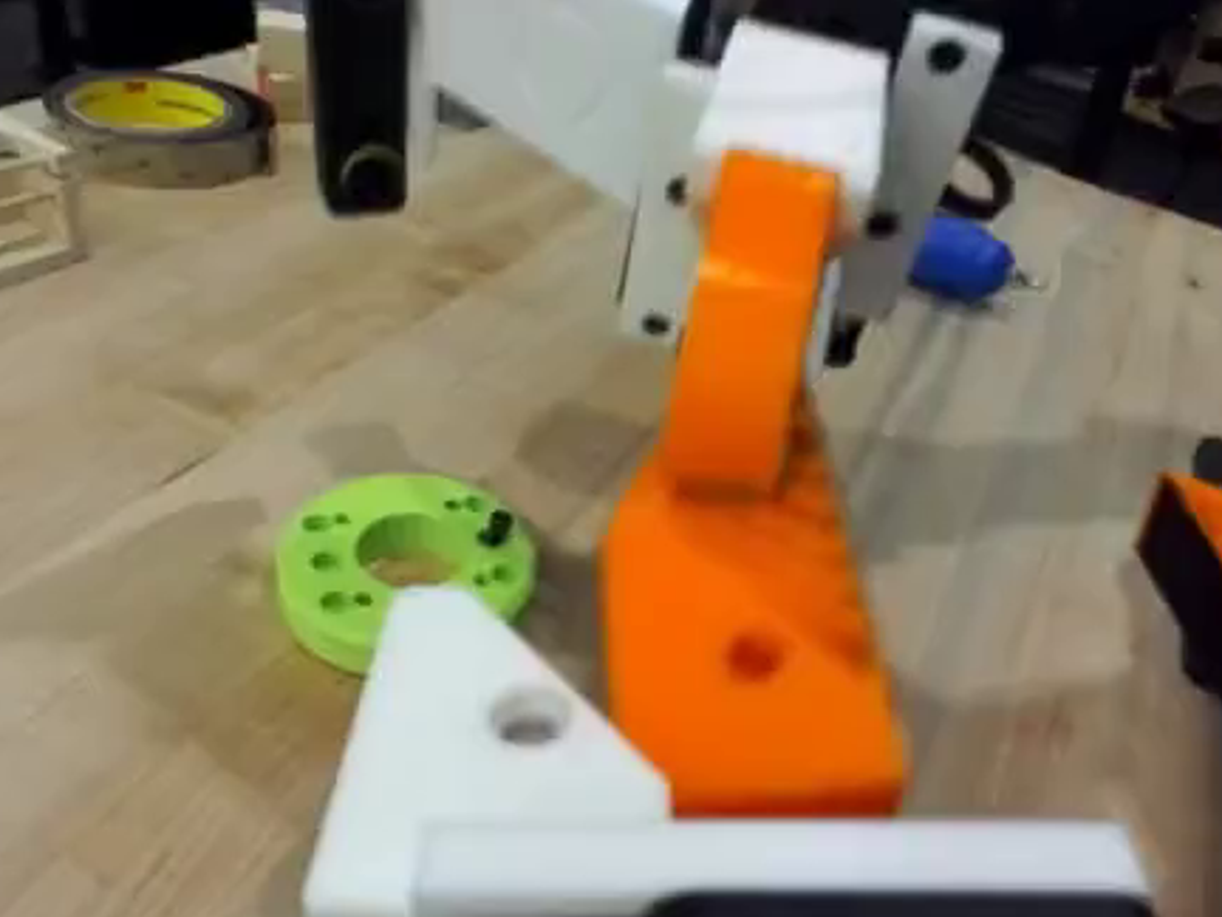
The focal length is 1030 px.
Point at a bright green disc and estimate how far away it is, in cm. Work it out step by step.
Pixel: (408, 527)
Opposite edges: (283, 603), (515, 520)
Size in pixels = √((515 - 283)² + (603 - 520)²) = 246 px
Physical size ≈ 8.3 cm
Distance = focal length · physical size / size in pixels = 1030 · 8.3 / 246 = 34.8 cm
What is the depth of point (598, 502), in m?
0.430
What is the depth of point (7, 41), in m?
2.705
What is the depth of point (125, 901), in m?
0.267
